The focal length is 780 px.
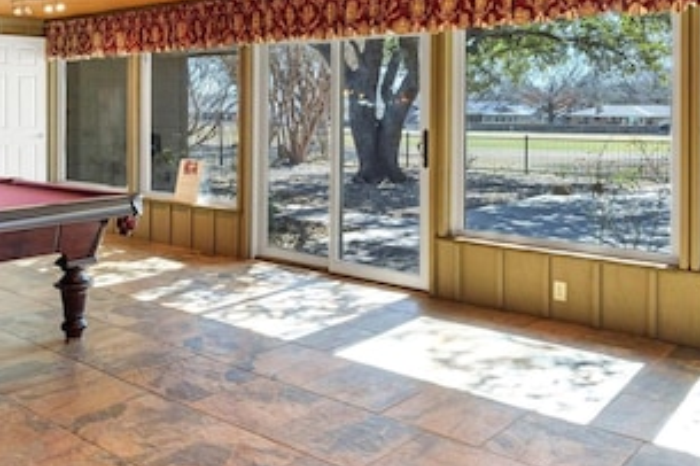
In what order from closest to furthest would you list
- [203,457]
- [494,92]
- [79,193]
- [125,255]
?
[203,457] → [79,193] → [494,92] → [125,255]

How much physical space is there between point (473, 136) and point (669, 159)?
54.0 inches

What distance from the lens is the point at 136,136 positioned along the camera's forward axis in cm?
793

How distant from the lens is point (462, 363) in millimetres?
4272

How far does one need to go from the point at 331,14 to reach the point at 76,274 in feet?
8.99

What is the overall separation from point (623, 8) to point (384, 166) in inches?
89.2

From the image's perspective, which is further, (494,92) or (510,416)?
(494,92)

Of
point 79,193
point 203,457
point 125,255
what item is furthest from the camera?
point 125,255

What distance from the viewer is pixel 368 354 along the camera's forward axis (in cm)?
439

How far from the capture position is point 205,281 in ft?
20.1

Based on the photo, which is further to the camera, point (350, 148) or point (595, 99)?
point (350, 148)

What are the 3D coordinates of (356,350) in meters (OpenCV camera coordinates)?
(0.03, 0.65, 4.47)

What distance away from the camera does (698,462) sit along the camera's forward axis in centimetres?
315

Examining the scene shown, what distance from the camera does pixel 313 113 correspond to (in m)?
6.58

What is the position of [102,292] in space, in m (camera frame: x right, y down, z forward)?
(-1.82, 0.43, 5.71)

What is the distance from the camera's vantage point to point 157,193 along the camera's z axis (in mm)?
7878

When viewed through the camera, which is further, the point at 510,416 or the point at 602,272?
the point at 602,272

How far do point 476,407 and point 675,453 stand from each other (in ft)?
2.78

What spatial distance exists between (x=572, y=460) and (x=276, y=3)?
433 centimetres

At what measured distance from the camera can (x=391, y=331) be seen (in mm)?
4846

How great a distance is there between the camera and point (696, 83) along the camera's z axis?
15.0ft

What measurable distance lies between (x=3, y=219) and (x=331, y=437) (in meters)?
1.96

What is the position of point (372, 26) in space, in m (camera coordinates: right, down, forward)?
(0.17, -1.53, 5.61)
